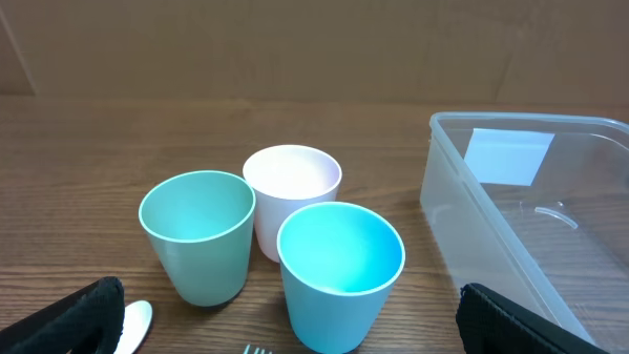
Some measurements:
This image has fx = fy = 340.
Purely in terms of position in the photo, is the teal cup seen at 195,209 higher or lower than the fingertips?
higher

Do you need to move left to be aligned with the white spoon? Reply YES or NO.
YES

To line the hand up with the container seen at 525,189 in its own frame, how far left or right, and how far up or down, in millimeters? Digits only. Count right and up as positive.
+251, -104

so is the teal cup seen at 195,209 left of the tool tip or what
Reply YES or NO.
YES

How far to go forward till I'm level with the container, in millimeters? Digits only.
252

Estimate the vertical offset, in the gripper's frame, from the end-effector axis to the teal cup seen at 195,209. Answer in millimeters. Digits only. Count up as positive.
-75

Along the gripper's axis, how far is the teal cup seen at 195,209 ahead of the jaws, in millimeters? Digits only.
165

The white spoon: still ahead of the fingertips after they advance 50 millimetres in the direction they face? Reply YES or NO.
YES

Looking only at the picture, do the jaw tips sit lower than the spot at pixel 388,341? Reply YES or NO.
NO

